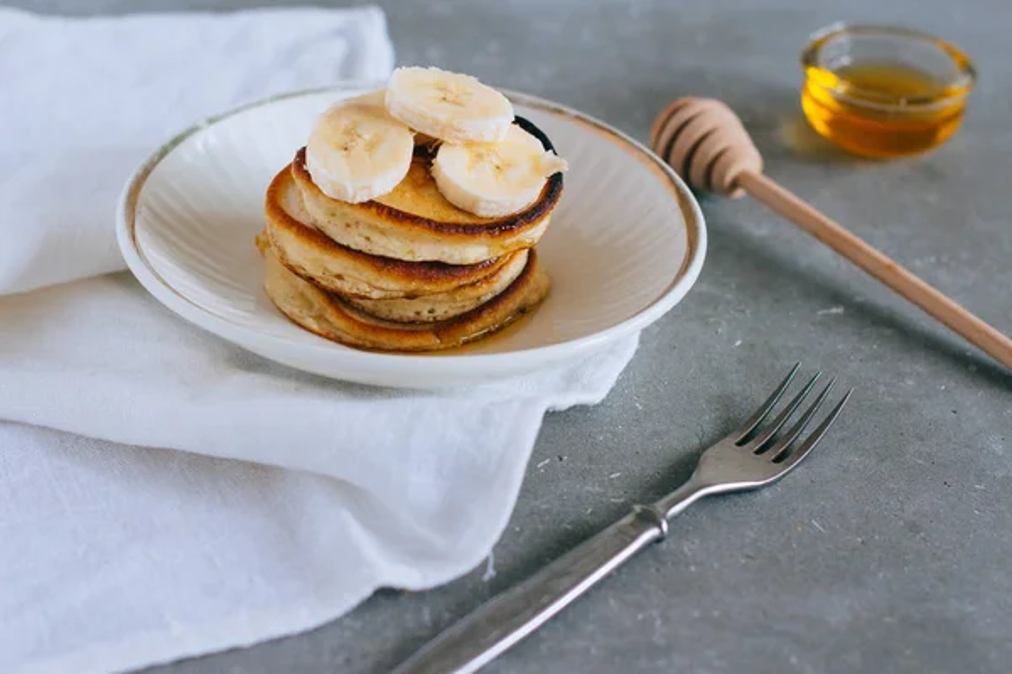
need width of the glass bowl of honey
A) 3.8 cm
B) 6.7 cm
B
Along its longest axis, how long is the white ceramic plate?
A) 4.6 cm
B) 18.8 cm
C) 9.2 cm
B
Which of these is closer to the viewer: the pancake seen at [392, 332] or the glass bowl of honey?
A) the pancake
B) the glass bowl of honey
A
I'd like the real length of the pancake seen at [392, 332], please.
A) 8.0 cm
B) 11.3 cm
A
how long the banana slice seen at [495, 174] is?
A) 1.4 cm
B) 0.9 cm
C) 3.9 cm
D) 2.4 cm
C
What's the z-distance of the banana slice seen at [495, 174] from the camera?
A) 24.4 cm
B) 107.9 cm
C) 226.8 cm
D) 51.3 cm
D
